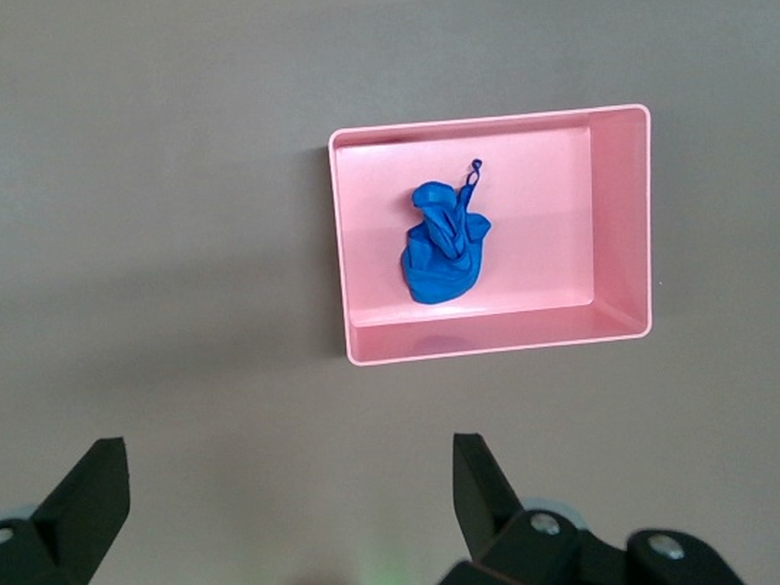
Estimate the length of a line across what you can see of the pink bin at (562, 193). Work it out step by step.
Physical size: about 33.5 cm
Edges: (338, 248), (650, 222)
Size in the image = sqrt((650 - 338)^2 + (248 - 222)^2) = 313 px
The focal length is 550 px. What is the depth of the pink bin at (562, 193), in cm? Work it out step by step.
Distance = focal length * physical size / size in the image = 550 * 33.5 / 313 = 58.9 cm
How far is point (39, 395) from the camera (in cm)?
67.3
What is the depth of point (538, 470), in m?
0.704
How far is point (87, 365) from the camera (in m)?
0.669
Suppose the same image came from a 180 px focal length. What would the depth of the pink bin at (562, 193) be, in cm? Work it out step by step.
Distance = focal length * physical size / size in the image = 180 * 33.5 / 313 = 19.3 cm
